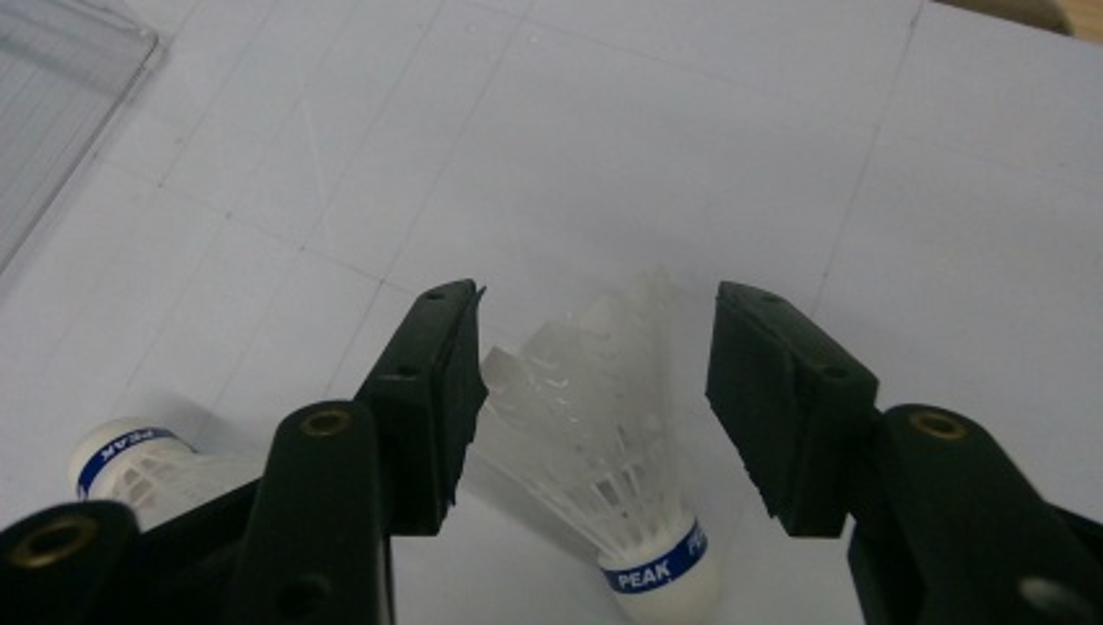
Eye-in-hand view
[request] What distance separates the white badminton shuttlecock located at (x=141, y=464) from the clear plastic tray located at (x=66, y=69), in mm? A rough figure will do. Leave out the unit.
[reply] 161
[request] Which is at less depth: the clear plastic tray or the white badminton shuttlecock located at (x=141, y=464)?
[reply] white badminton shuttlecock
